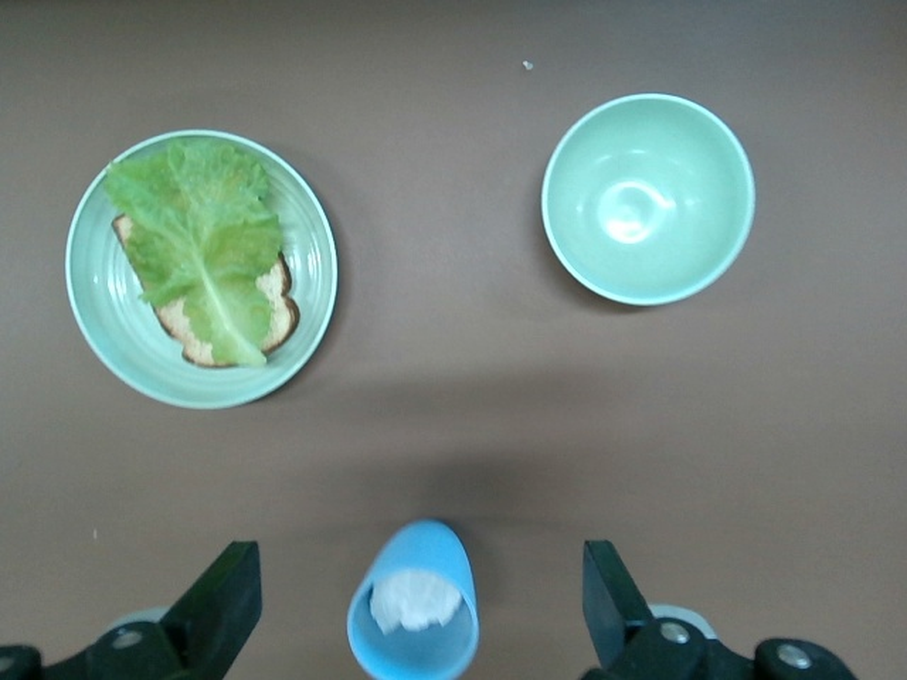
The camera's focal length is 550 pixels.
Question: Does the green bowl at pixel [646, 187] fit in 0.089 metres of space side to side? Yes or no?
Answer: No

